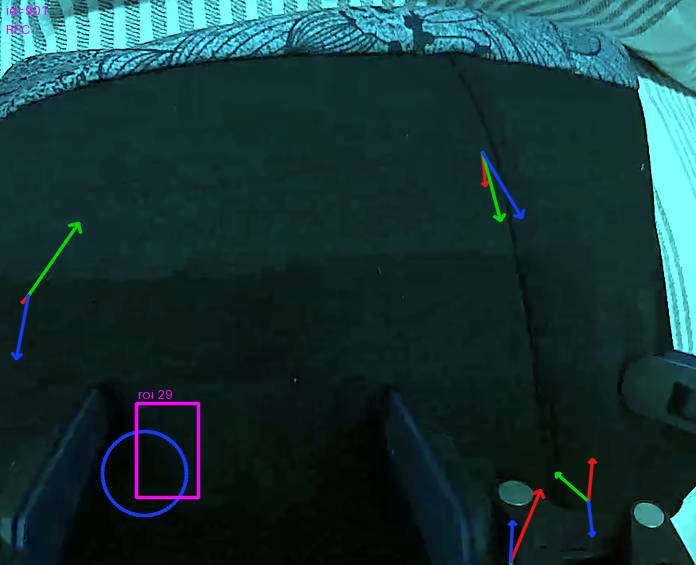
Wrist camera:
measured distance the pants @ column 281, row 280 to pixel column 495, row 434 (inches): 2.6
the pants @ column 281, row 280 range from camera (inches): 4.5
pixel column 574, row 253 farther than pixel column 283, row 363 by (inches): 0.9
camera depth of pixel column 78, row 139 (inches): 4.5
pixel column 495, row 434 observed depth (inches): 4.6
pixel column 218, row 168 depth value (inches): 4.7
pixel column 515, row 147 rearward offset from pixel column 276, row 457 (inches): 1.2
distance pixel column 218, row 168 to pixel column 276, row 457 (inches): 2.8
